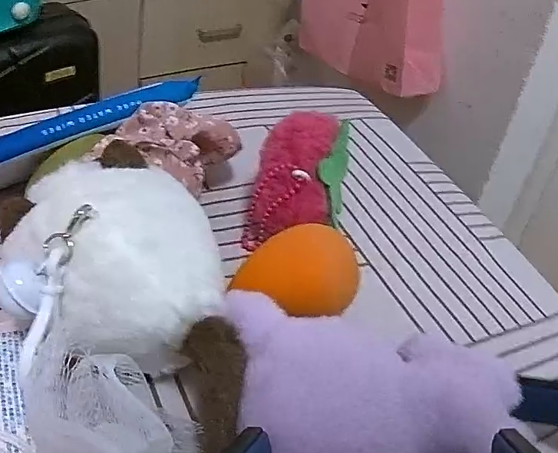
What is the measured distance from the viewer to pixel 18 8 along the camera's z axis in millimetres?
742

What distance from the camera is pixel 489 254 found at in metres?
0.29

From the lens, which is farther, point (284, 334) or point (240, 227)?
point (240, 227)

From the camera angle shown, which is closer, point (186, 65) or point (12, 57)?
point (12, 57)

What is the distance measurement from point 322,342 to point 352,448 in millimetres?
36

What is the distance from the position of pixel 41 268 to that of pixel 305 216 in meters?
0.12

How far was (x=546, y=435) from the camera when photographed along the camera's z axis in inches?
7.89

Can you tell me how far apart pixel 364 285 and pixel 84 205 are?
13.6cm

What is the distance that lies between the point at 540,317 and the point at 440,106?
2.230ft

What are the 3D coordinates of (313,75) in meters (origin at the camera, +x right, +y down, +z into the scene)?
(0.062, -0.305, 1.130)

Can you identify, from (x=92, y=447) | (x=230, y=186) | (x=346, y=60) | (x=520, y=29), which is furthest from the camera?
(x=346, y=60)

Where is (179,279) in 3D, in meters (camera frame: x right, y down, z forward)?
(-0.031, 0.015, 0.174)

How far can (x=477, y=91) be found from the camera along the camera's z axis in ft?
2.64

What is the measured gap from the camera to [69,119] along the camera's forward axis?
0.801ft

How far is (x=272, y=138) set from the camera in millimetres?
262

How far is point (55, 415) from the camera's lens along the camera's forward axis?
0.14 metres

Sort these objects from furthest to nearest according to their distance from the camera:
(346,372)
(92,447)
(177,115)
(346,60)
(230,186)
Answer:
(346,60) > (230,186) > (177,115) > (346,372) > (92,447)

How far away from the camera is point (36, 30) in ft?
2.60

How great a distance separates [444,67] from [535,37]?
0.607ft

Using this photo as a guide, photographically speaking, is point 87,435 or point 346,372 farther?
point 346,372

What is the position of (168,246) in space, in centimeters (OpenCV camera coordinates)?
(-3.5, 0.6, 17.8)

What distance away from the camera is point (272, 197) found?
25.3 cm

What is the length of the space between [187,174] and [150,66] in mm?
973
